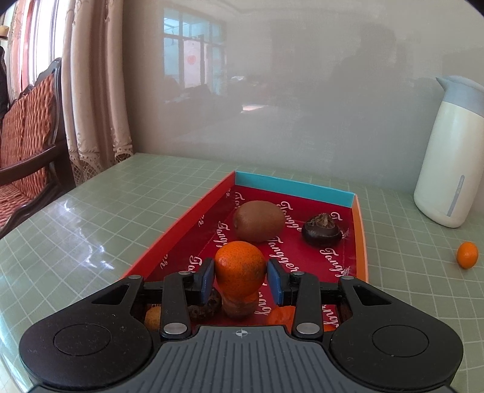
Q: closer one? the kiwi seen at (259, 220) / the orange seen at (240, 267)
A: the orange
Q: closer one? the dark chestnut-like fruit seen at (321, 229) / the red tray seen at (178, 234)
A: the red tray
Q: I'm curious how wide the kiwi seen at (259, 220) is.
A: 5.9 cm
